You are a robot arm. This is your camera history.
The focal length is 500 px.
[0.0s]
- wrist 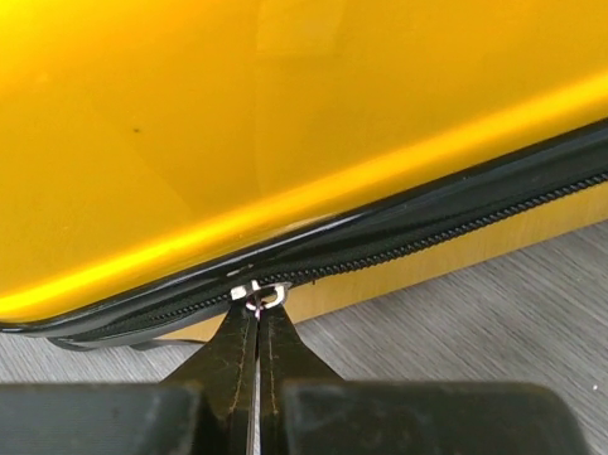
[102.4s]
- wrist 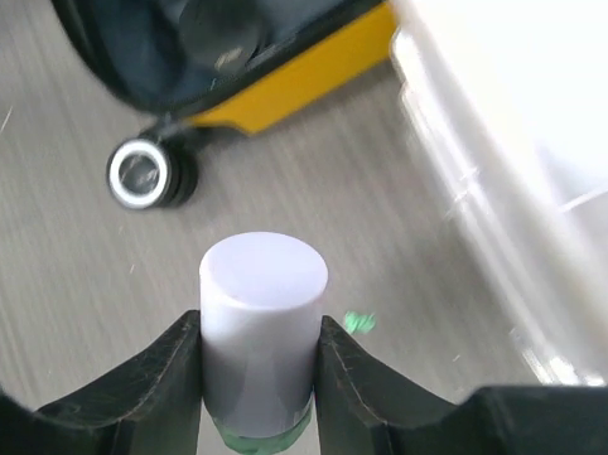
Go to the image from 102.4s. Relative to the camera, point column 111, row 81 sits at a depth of 281mm.
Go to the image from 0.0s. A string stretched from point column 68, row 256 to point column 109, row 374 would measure 171mm.
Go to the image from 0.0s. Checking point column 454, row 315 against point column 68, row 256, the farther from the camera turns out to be point column 454, row 315.
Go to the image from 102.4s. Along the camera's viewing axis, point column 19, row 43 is 429mm out.
